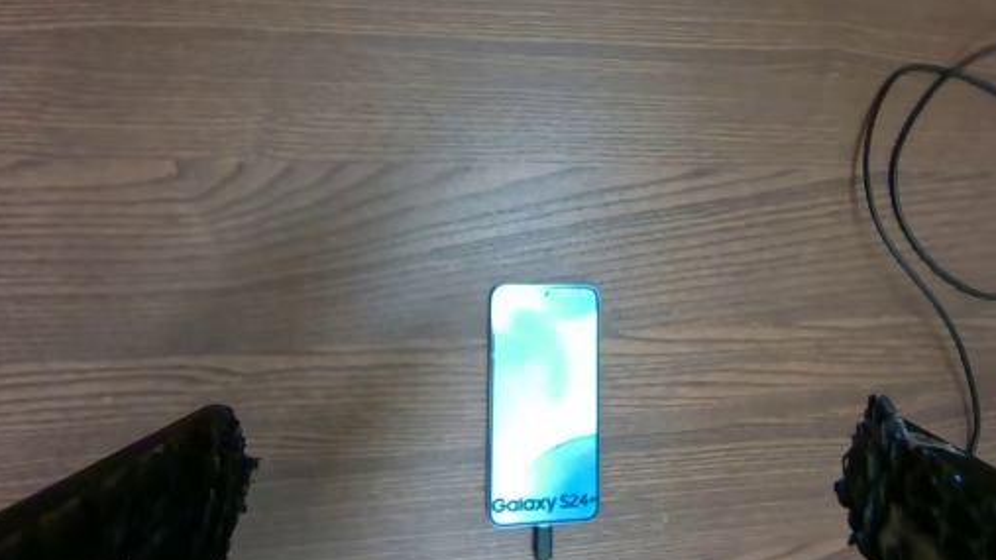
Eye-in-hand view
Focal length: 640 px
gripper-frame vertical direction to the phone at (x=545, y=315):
down
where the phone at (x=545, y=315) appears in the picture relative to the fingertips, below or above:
above
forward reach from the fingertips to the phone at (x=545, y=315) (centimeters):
29
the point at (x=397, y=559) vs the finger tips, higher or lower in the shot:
lower
